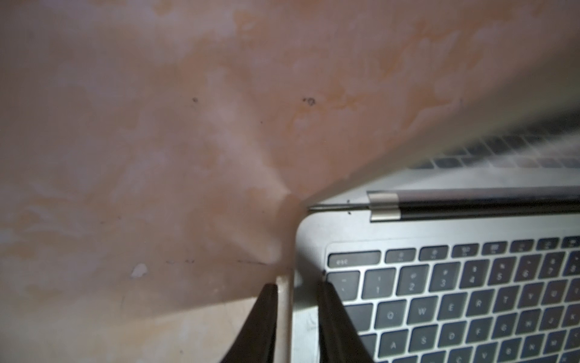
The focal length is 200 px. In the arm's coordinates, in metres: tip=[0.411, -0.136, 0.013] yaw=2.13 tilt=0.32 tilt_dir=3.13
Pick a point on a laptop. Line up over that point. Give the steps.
Laptop: pixel (444, 245)
Going straight down, the gripper lands at: (292, 293)
Gap right in the picture: about 0.077 m
Gap up in the picture: about 0.017 m
Picture right, in the arm's axes = (cos(yaw), sin(yaw)) = (cos(2.13), sin(2.13)) = (-0.531, 0.848)
Picture up, in the arm's axes = (-sin(yaw), cos(yaw)) = (-0.848, -0.531)
Move = gap right * picture right + gap up * picture up = 0.077 * (-0.531, 0.848) + 0.017 * (-0.848, -0.531) = (-0.055, 0.056) m
Target = tip + move = (0.411, -0.136) + (-0.055, 0.056) = (0.356, -0.080) m
Length of the move = sqrt((-0.055)^2 + 0.056^2) = 0.078 m
Lined up to begin with (within 0.02 m)? 0.078 >= 0.02, so no
